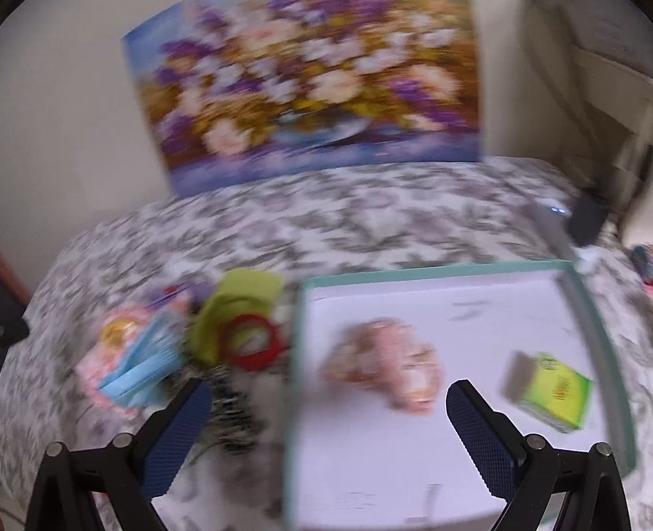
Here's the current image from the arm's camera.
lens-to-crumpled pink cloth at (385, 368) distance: 176 mm
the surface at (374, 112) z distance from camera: 412 mm
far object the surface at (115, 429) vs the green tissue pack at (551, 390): the surface at (115, 429)
